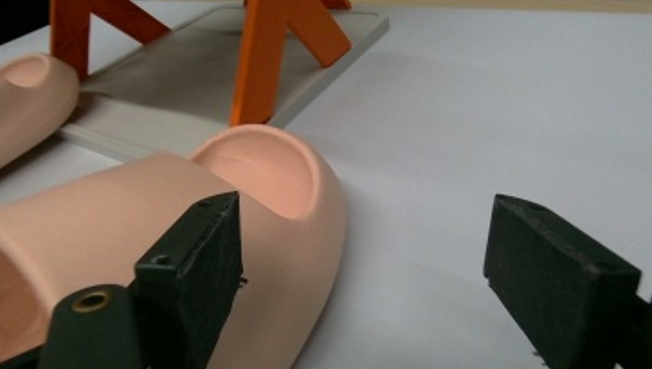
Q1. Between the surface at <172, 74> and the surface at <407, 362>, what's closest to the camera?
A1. The surface at <407, 362>.

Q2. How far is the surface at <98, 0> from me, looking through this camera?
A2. Approx. 36.5 cm.

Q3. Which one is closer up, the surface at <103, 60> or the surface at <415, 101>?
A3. The surface at <415, 101>.

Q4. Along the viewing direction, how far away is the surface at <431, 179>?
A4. Approx. 21.3 cm.

